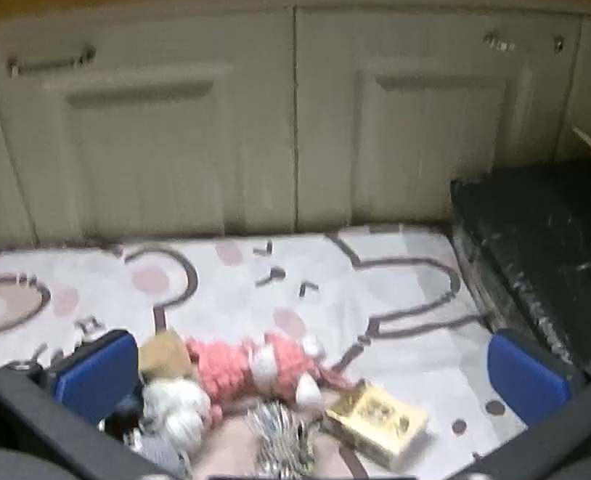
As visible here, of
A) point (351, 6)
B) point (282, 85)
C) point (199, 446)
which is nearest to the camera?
point (199, 446)

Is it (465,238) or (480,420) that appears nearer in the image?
(480,420)

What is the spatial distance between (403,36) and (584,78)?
256mm

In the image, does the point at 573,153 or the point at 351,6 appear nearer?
the point at 351,6

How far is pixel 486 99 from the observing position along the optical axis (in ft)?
2.00

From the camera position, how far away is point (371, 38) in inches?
21.75

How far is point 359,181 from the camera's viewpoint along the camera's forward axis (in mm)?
664

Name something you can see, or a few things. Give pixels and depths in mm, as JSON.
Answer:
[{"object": "gold card box", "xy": [379, 420], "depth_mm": 435}]

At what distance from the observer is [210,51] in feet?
1.79

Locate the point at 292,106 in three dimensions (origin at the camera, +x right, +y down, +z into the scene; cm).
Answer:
(-0.3, -14.9, 59.5)

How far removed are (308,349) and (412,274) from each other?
18.1 cm

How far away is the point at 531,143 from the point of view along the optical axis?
65.2cm

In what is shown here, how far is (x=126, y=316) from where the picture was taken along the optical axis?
0.57 m

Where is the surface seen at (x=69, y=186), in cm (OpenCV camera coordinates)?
(-28.0, -6.3, 62.8)

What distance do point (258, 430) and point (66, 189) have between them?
0.39 metres

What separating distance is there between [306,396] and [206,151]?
31.2 centimetres

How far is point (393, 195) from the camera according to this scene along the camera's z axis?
0.68 meters

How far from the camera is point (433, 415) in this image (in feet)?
1.53
